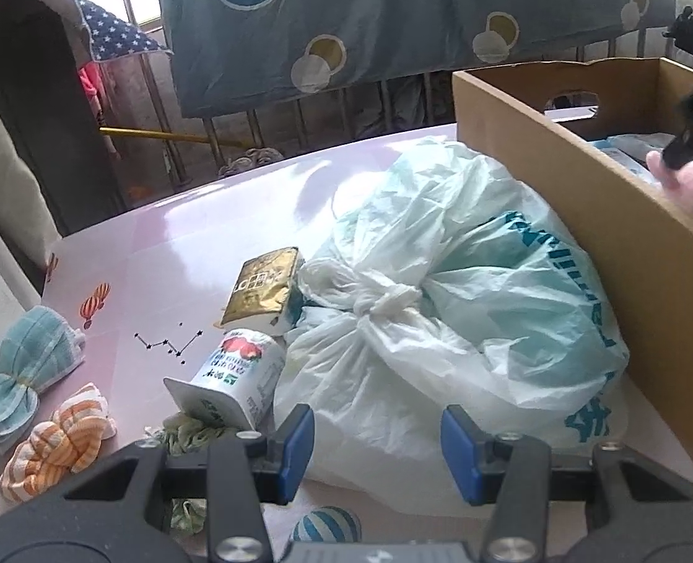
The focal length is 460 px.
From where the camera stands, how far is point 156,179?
1458 mm

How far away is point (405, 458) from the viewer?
0.623 ft

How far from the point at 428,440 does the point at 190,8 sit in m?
1.32

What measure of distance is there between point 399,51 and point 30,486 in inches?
53.59

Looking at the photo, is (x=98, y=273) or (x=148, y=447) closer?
(x=148, y=447)

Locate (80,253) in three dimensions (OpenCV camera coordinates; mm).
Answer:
(-326, -37, 498)

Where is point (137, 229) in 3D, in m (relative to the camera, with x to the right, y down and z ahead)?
(-0.247, -0.063, 0.506)

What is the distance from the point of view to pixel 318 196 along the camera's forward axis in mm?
475

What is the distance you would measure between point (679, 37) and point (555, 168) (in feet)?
3.96

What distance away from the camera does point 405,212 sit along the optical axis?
242 millimetres

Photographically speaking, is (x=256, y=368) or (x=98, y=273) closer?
(x=256, y=368)

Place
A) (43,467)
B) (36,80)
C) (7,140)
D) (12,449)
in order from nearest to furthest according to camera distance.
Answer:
(43,467)
(12,449)
(7,140)
(36,80)

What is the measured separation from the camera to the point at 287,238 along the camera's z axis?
1.416 feet

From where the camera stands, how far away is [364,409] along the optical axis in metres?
0.20

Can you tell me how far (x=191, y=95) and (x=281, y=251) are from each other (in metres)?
1.12

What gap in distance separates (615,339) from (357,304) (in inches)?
5.24

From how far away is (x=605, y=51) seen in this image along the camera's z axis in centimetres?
131.2

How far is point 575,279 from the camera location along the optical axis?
0.22 m

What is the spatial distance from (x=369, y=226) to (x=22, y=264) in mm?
452

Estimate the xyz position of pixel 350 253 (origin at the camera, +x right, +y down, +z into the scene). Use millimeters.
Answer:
(2, -17, 270)

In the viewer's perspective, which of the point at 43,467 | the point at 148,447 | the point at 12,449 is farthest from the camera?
the point at 12,449

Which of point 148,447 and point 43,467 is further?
point 43,467

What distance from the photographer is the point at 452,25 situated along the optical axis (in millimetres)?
1206
